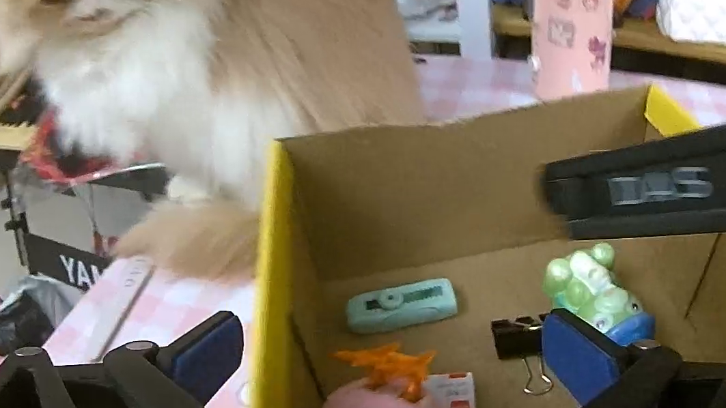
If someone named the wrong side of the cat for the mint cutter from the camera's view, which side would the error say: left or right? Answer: left
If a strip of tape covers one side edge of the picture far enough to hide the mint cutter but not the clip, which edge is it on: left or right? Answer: left
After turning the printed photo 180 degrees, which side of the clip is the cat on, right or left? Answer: right
